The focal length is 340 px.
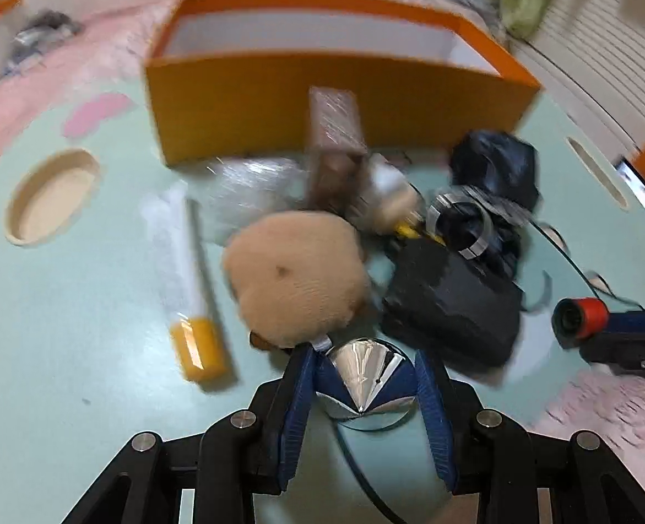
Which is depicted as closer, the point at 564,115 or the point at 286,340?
the point at 286,340

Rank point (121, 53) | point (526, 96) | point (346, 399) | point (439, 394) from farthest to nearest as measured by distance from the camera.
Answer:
point (121, 53) → point (526, 96) → point (346, 399) → point (439, 394)

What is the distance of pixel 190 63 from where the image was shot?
121 millimetres

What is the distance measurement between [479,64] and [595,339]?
0.223m

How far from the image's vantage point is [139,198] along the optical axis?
0.537ft

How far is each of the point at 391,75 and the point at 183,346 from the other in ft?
0.502

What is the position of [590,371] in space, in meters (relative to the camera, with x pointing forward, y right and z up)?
(0.134, 0.145, -0.060)

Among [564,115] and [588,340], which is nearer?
[588,340]

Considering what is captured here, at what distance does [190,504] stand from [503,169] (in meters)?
0.199

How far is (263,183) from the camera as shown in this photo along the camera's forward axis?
0.136 metres

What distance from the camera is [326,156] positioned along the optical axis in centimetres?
12.2

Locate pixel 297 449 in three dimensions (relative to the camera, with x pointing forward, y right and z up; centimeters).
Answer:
(8.5, -0.8, -5.3)

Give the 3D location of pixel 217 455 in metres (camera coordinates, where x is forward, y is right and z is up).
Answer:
(0.067, -0.026, -0.045)

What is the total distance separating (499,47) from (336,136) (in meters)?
0.187

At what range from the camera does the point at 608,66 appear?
19.65 inches

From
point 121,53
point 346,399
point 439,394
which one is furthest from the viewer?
point 121,53

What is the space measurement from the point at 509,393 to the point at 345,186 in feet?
0.388

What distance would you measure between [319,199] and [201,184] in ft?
0.241

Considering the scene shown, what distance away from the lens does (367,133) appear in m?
0.186

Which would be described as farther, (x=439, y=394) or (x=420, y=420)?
(x=420, y=420)

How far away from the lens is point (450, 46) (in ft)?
0.814

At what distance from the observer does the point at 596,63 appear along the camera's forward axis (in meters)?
0.532

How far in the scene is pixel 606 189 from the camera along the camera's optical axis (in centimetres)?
23.4
